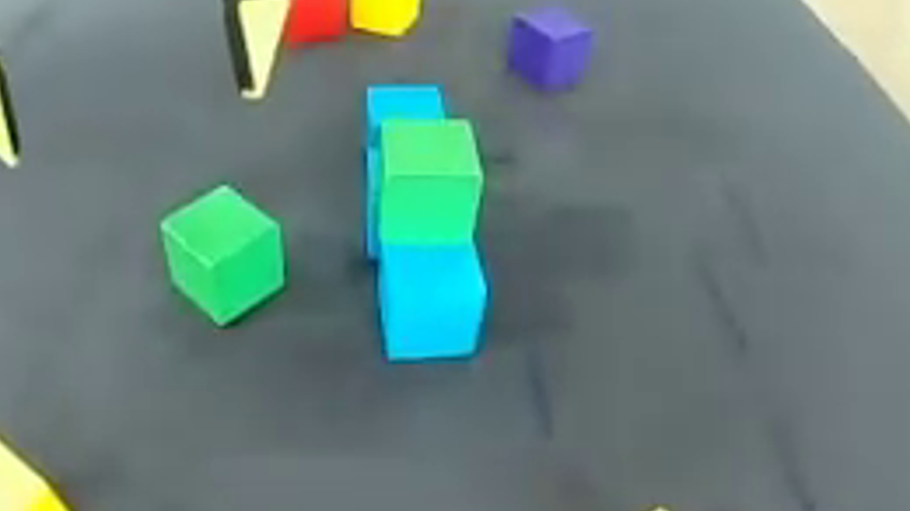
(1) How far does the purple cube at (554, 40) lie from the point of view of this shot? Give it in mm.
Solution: That's 343 mm.
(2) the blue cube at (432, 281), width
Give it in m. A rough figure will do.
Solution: Around 0.03 m across.
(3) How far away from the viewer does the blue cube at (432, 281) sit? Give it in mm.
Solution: It's 229 mm away.
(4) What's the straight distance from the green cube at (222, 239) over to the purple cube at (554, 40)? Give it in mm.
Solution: Close to 202 mm.
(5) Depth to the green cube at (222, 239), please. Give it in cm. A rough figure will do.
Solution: Around 24 cm.
